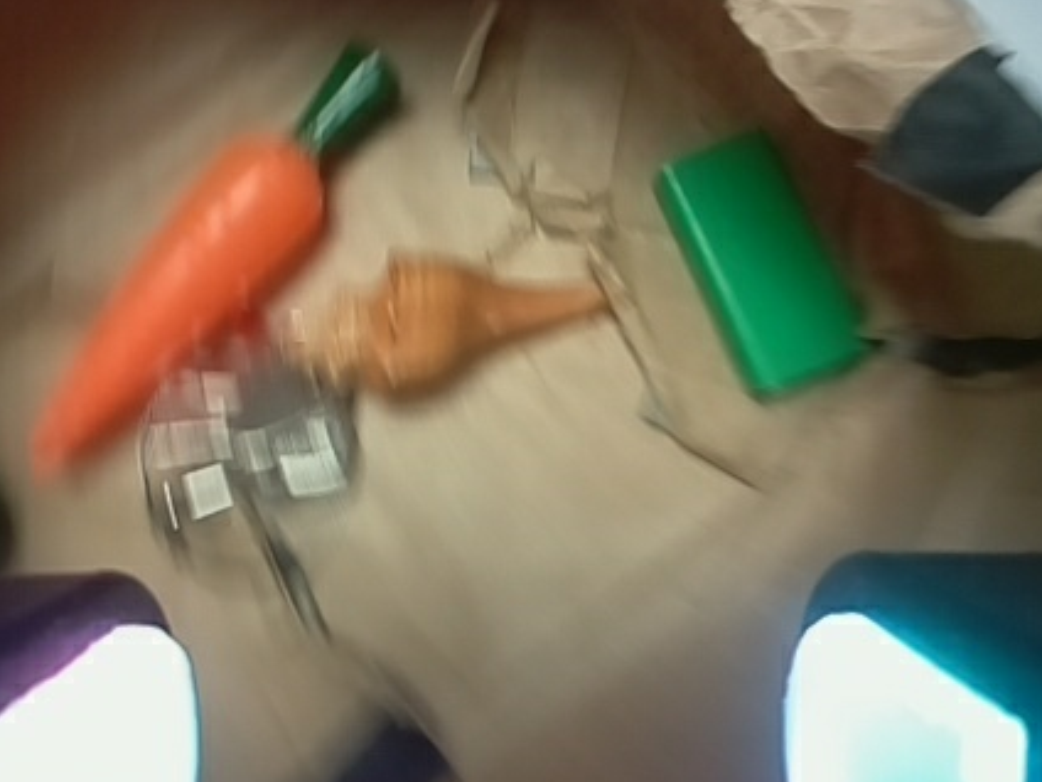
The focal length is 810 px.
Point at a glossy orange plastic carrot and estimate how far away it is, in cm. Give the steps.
Location: (246, 225)
Edge pixels: (41, 476), (381, 59)
Span in pixels = sqrt((381 - 41)**2 + (476 - 59)**2) = 538 px
Real span ~ 13.4 cm
Distance from the camera = focal length * real span / span in pixels = 810 * 13.4 / 538 = 20.2 cm
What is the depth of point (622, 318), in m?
0.204
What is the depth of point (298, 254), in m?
0.207
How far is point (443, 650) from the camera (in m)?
0.189
